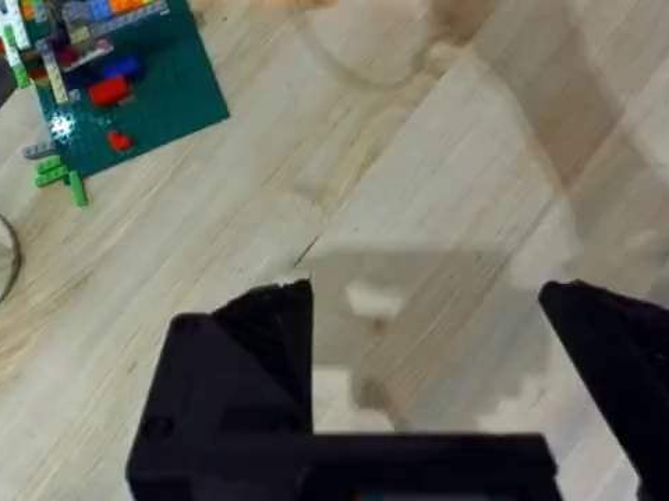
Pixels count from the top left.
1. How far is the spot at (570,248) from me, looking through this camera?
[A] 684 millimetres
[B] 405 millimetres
B
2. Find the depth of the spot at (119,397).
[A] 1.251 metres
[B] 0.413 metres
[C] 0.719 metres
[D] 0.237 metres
B
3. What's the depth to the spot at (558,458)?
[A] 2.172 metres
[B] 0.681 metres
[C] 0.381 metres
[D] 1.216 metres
C
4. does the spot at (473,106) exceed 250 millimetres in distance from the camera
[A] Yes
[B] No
A
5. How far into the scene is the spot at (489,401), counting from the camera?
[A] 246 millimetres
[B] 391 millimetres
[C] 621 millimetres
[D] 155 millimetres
B
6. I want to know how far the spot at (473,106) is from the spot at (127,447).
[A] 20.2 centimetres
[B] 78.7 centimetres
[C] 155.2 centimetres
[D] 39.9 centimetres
D
